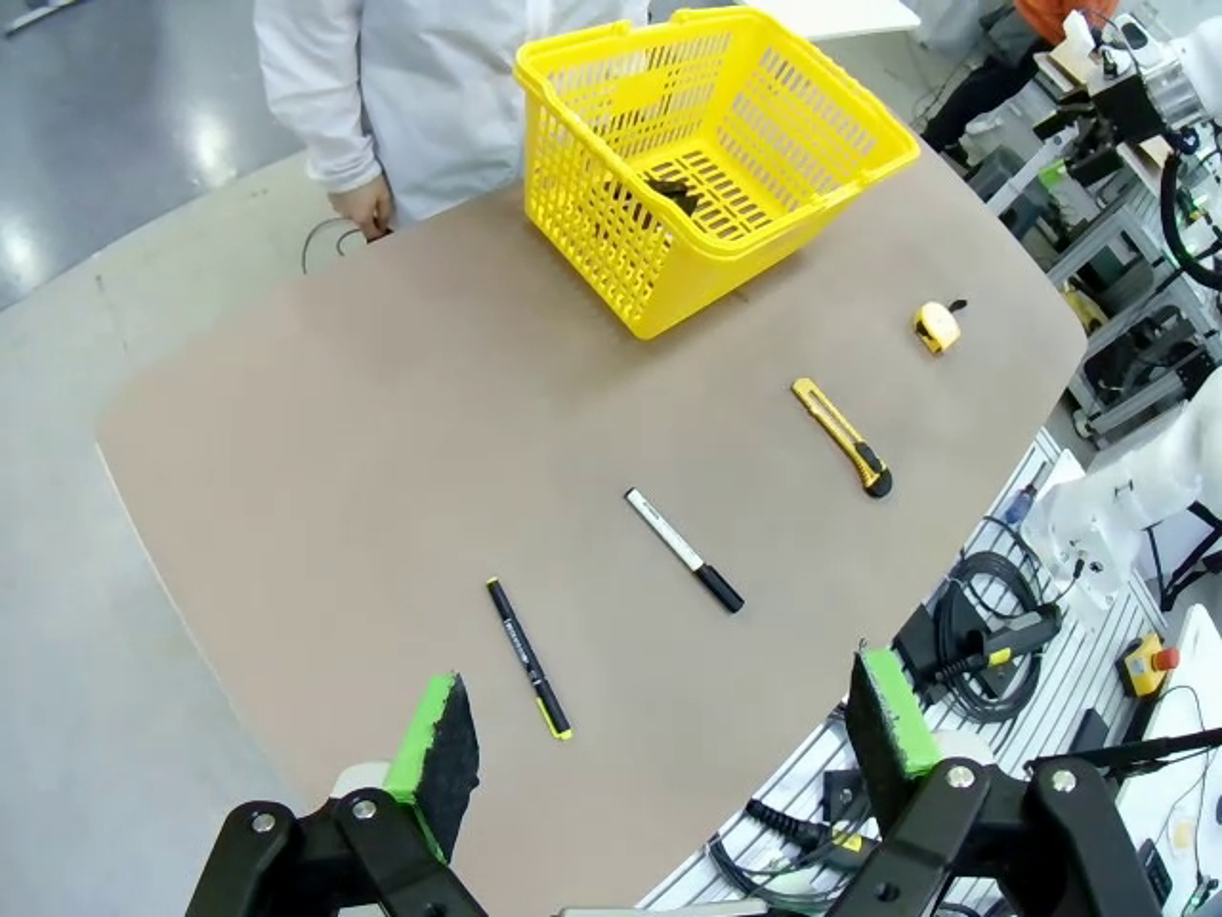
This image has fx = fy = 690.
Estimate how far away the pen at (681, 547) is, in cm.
58.3
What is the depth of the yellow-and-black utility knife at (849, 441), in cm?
69.5
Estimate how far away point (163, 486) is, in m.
0.475
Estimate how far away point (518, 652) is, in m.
0.505
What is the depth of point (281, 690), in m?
0.450
